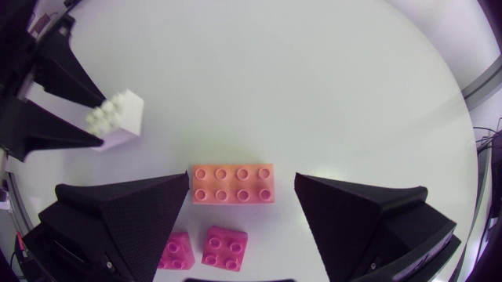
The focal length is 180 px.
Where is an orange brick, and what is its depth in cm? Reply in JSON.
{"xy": [233, 186], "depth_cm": 12.9}
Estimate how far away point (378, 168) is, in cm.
14.8
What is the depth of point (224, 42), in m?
0.198
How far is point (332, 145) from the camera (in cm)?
15.7
